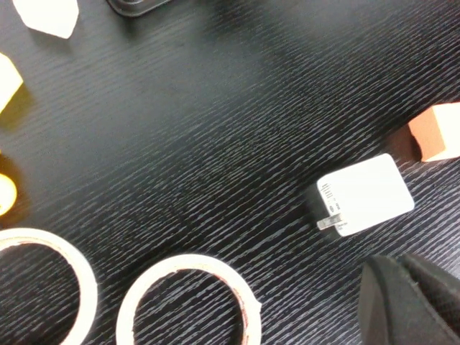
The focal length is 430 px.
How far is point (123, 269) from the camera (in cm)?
30.8
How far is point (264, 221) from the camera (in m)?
0.329
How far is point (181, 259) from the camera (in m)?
0.300
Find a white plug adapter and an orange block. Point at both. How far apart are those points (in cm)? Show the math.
White plug adapter: pixel (364, 194), depth ≈ 31.6 cm
Orange block: pixel (437, 131), depth ≈ 33.8 cm
Gap in the image plane ≈ 7.9 cm
Depth gap = 33.8 - 31.6 = 2.2 cm
Straight-line distance = √(gap in the image plane² + depth gap²) = √(7.9² + 2.2²) = 8.2 cm
